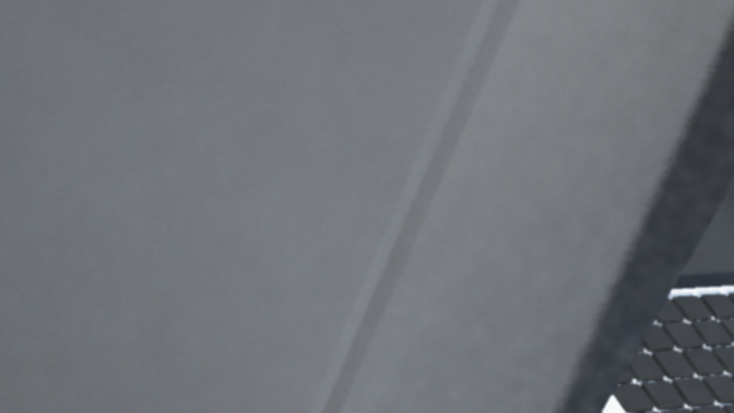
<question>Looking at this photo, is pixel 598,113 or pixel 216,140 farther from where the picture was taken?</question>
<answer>Pixel 598,113.</answer>
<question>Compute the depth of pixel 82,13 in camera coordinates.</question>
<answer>~33.8 centimetres.</answer>
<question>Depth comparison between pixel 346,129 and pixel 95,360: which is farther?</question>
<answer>Pixel 95,360.</answer>
